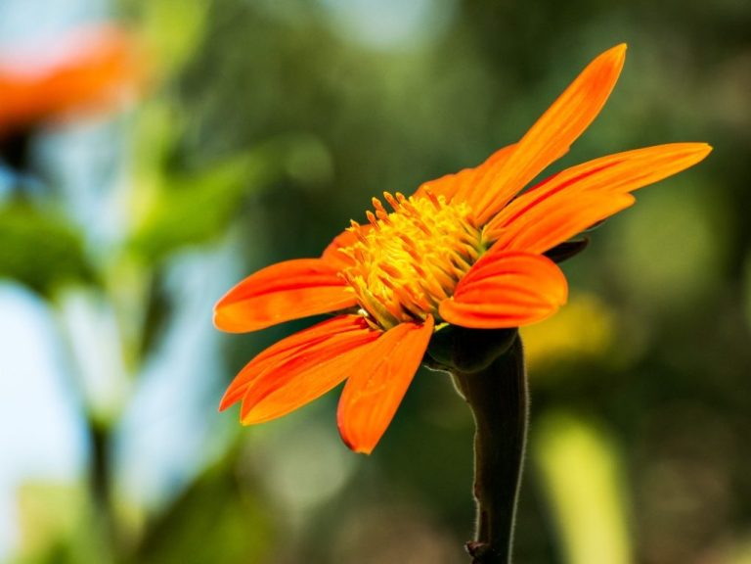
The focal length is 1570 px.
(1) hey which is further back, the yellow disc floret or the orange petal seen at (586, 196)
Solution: I'd go with the yellow disc floret.
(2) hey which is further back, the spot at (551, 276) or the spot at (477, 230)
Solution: I'd go with the spot at (477, 230).
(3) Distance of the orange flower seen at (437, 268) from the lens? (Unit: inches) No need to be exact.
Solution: It's about 9 inches away.
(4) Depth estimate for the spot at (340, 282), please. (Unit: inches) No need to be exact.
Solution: 9 inches, roughly.
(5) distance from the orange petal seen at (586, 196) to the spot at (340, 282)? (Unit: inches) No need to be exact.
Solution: 2 inches or so.
